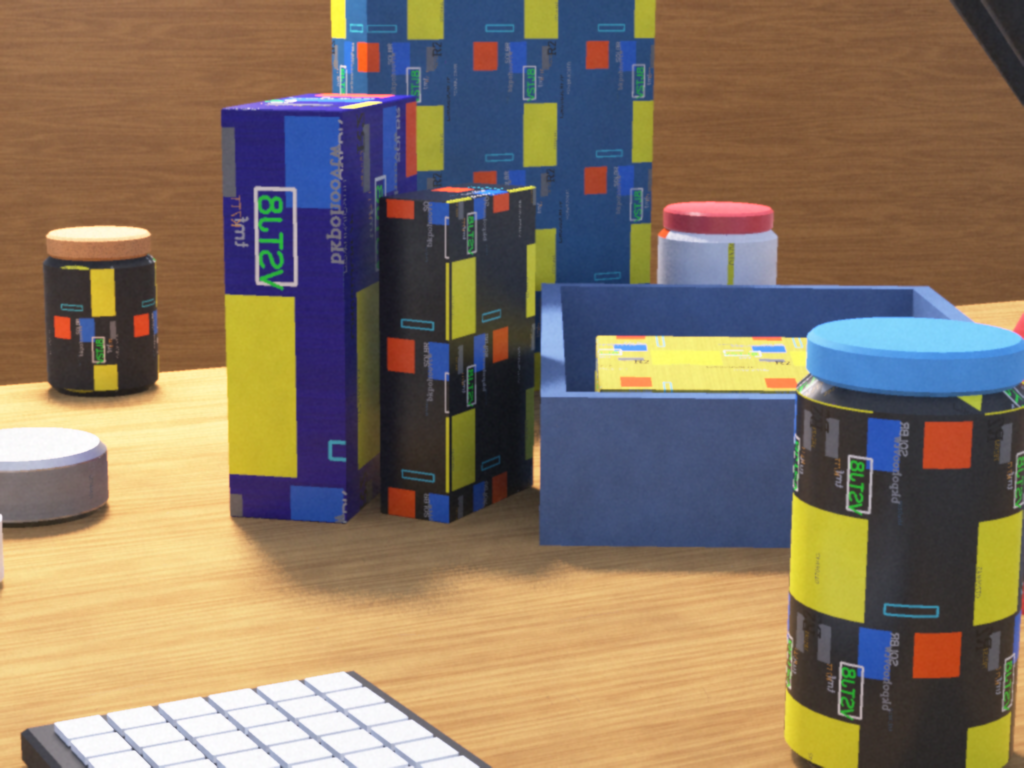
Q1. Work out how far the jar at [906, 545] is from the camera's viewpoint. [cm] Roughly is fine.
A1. Around 66 centimetres

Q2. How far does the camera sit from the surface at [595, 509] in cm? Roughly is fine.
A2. Around 98 centimetres

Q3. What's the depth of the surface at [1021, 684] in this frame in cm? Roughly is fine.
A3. Around 79 centimetres

